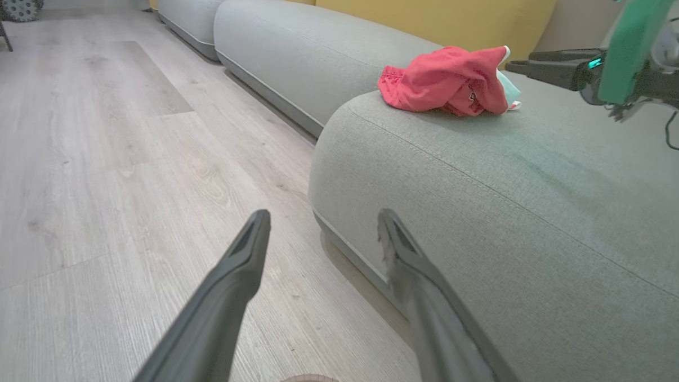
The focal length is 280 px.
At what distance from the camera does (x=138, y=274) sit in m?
0.525

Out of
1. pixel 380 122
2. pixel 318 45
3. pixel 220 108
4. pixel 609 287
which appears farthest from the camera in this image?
pixel 220 108

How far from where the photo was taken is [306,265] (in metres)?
0.612

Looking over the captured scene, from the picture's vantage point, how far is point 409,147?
1.316 ft

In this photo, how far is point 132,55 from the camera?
150.1cm

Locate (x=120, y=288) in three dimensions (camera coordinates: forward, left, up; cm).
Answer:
(49.6, 41.2, -18.5)

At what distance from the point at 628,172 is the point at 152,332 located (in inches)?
29.84

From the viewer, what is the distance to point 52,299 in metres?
0.455

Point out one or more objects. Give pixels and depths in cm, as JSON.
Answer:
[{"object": "grey-green seat", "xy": [479, 188], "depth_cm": 34.3}]

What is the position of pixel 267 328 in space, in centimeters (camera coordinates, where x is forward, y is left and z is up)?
(49.5, 13.0, -24.9)

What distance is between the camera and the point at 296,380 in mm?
312

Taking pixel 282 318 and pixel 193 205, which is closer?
pixel 282 318

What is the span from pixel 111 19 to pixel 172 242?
8.595 ft

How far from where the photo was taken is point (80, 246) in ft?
1.791

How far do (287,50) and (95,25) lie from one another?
205.4cm

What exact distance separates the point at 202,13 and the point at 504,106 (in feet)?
5.424

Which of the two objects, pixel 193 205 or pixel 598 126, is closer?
pixel 598 126

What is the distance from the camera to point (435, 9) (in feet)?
3.629
